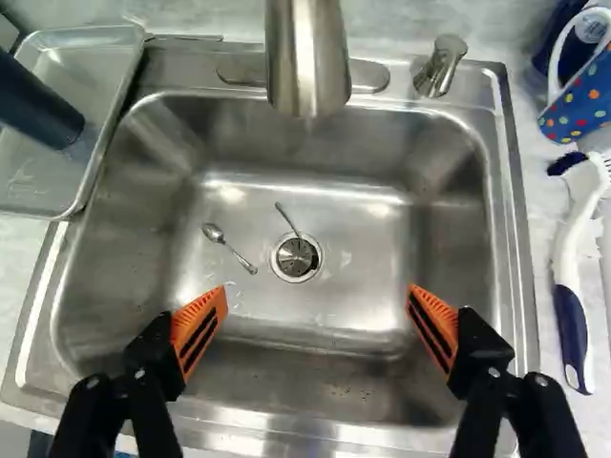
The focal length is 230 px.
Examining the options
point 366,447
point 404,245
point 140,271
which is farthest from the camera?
point 404,245

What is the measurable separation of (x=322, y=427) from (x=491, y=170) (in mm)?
384

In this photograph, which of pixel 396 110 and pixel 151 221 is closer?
pixel 396 110

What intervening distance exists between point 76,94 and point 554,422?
0.619 m

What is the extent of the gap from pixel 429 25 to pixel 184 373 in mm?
501

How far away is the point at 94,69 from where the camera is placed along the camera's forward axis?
360 millimetres

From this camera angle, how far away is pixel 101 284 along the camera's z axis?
0.330 m

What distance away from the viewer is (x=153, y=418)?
0.086 meters

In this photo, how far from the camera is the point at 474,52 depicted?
0.350 meters

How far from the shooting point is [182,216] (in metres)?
0.479

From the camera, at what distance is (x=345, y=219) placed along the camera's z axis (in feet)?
1.659

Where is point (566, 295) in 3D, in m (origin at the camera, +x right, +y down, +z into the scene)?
(0.290, 0.067, 0.252)

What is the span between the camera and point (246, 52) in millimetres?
351

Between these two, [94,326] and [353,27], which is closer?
[94,326]

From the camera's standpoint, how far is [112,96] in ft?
1.123

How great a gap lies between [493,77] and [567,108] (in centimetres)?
11.3

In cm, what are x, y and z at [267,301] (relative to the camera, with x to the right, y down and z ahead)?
(-9.4, 13.2, 46.8)

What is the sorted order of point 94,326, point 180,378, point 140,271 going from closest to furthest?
point 180,378
point 94,326
point 140,271

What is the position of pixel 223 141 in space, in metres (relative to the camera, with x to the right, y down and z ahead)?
(-0.170, -0.181, 0.433)

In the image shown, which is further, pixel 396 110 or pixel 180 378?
pixel 396 110

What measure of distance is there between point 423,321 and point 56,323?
1.345 feet

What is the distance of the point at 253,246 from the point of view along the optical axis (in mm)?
501

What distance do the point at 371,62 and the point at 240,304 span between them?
48.4 centimetres
